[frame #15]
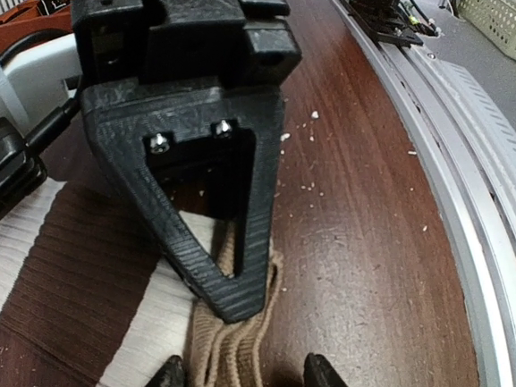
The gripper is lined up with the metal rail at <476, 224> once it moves 13.6 cm to the right and 2.2 cm up.
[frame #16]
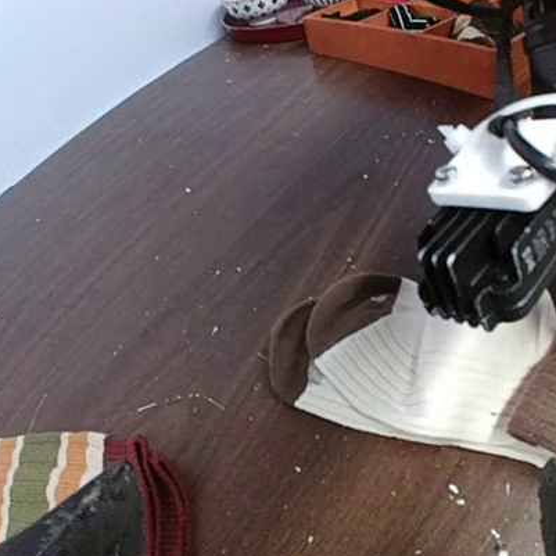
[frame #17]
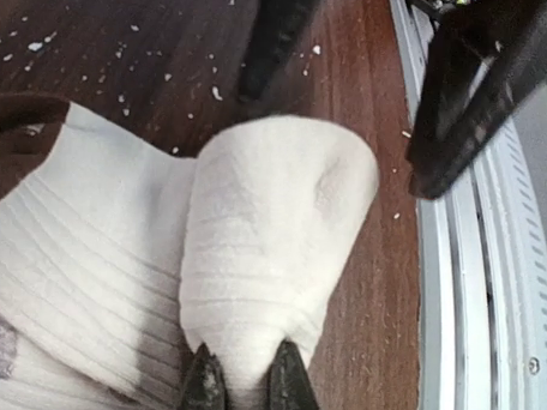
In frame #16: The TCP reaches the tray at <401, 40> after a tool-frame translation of 5.7 cm to the right, 9.9 cm up and 42.1 cm forward.
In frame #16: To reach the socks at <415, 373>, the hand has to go right.
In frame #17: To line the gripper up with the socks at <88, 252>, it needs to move 4.2 cm to the left.
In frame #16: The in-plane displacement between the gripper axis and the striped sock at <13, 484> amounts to 18.4 cm to the left and 11.3 cm down.
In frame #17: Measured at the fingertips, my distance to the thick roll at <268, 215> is 3.8 cm.
